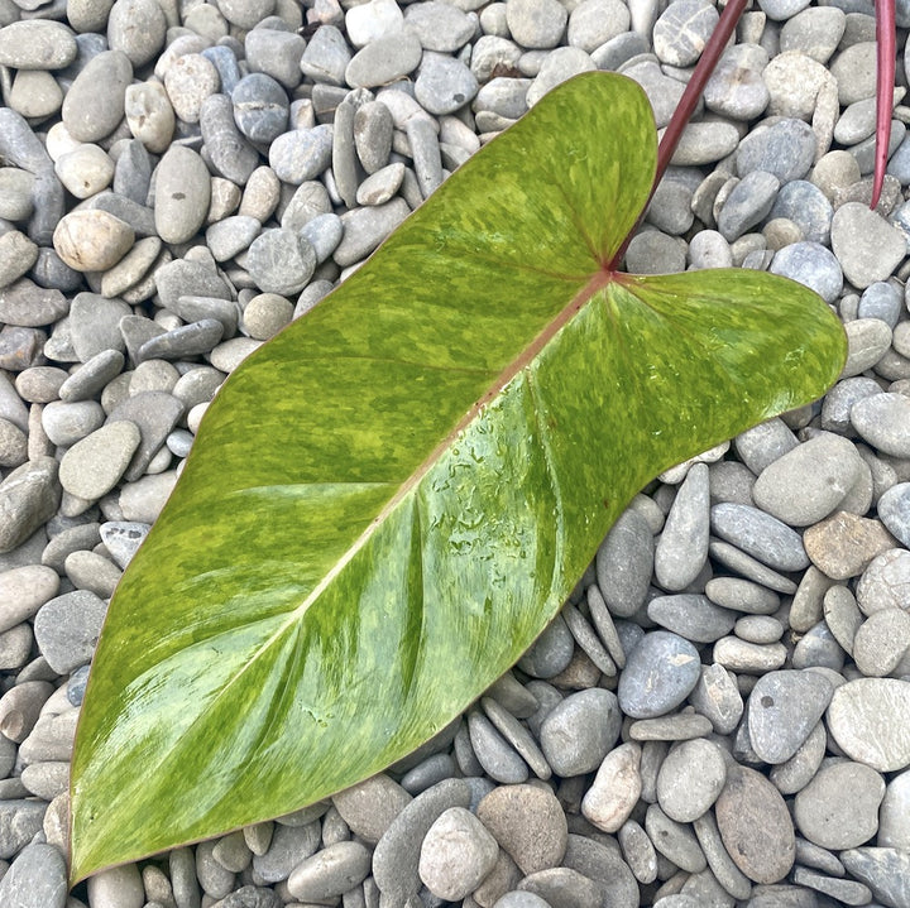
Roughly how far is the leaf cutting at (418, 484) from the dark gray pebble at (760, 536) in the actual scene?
105 mm
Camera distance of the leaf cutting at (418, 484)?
371 mm
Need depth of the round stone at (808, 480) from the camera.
390 mm
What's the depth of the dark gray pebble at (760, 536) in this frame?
386 mm
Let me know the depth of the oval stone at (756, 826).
357 mm
